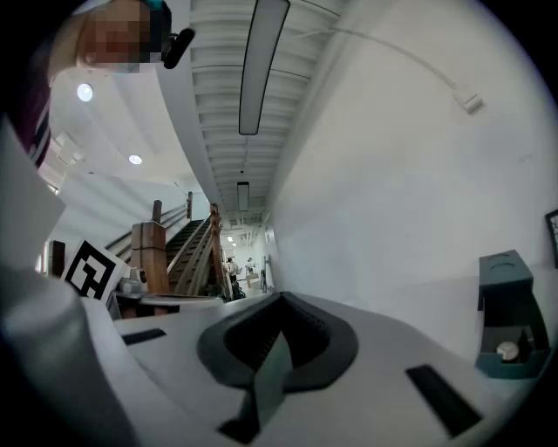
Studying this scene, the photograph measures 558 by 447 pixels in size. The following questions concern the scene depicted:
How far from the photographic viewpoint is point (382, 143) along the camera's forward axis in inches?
20.12

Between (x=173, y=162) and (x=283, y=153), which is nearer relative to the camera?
(x=283, y=153)

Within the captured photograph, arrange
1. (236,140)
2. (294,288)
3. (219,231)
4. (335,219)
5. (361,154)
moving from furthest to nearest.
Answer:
(219,231)
(294,288)
(236,140)
(335,219)
(361,154)

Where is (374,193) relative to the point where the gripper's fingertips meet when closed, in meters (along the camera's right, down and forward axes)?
(0.516, -0.229, 0.515)

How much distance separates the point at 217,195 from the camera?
250.8 cm

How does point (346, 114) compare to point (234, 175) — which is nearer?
point (346, 114)

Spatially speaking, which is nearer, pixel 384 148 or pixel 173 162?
pixel 384 148

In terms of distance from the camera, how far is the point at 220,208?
3055mm

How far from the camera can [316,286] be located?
134.1cm

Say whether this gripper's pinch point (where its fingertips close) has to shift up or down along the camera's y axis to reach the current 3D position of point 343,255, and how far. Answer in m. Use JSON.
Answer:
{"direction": "down", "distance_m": 0.166}

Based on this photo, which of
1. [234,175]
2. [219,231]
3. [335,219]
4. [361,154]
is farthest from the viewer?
[219,231]

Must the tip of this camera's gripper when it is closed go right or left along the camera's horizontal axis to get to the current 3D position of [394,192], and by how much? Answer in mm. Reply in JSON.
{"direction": "right", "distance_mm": 553}

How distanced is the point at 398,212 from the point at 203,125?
1968 mm

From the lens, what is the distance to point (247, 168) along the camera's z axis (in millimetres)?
2201

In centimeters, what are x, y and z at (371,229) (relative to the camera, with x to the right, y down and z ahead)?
(51.6, 2.0, 66.4)

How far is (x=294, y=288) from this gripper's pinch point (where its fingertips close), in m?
2.135

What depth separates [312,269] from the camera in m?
1.386

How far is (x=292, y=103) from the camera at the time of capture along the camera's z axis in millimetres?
1194

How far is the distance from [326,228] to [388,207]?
57.2 cm

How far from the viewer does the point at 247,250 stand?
4.062 m

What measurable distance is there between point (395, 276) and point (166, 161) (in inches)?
177.99

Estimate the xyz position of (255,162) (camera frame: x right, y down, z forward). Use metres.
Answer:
(-0.430, -1.071, 2.098)

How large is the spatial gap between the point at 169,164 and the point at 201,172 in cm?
213.8

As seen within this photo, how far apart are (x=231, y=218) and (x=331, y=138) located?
361.2 centimetres

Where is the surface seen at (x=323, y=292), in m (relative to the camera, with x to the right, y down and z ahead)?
(0.425, 0.668, 1.193)

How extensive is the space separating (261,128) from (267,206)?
6.471ft

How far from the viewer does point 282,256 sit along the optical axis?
2.452m
